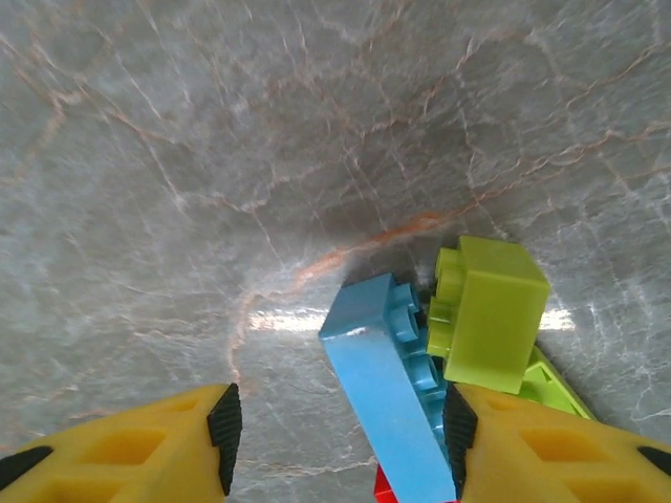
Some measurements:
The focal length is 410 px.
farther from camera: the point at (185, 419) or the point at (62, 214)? point at (62, 214)
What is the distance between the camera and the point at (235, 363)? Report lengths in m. 0.159
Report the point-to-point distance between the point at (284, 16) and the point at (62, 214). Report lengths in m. 0.111
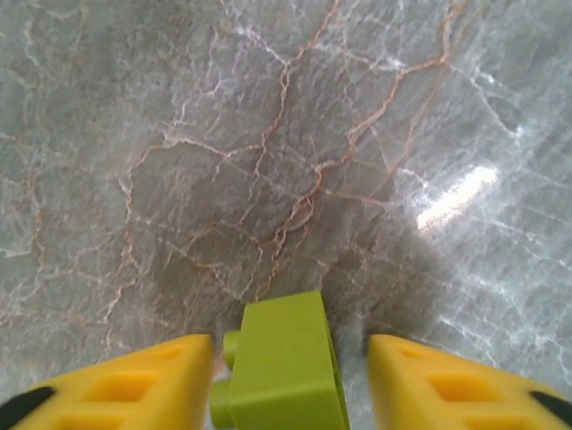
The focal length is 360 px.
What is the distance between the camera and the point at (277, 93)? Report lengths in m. 0.075
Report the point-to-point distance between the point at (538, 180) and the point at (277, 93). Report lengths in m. 0.061
